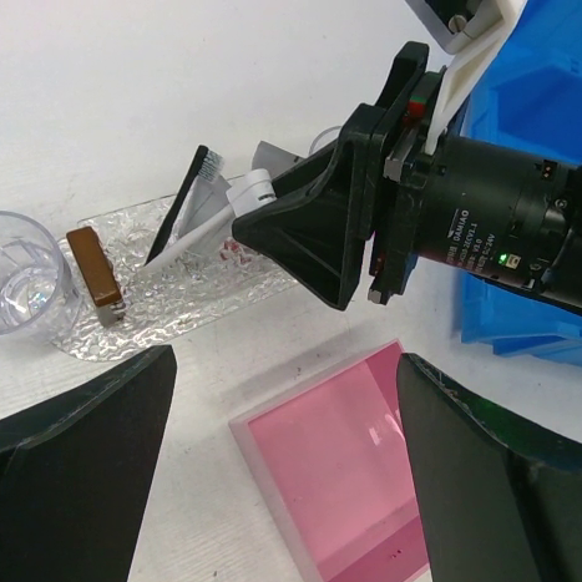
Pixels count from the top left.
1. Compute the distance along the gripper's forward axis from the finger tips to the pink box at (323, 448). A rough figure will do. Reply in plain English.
Still 10 cm.
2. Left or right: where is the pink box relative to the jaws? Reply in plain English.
My answer: right.
